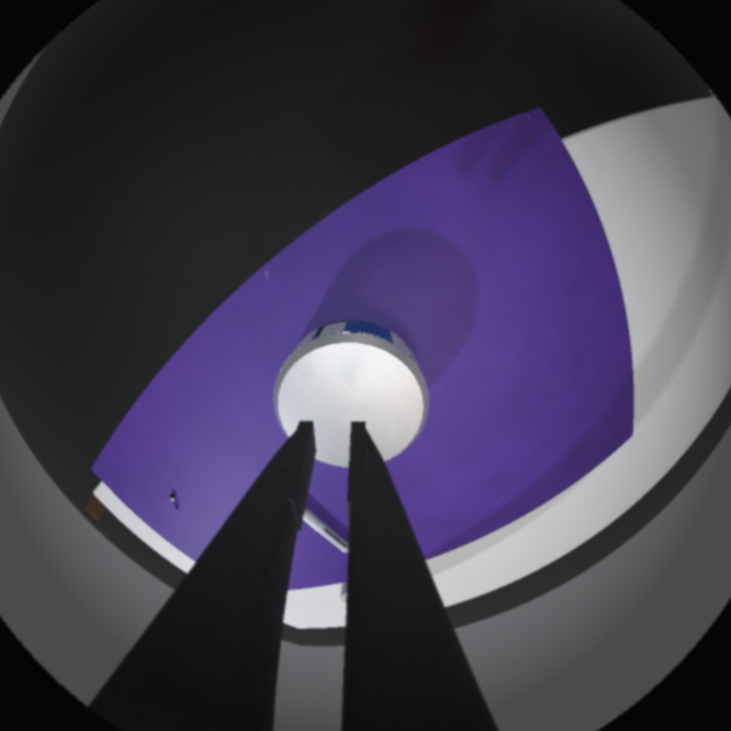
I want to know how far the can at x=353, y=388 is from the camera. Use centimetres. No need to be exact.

Its depth is about 14 cm.

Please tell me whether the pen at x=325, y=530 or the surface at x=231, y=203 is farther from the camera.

It would be the surface at x=231, y=203.

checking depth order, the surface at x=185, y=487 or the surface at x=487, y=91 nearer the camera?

The surface at x=185, y=487 is closer.

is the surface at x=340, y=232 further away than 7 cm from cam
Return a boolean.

True

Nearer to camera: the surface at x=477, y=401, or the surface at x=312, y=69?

The surface at x=477, y=401 is the nearer one.

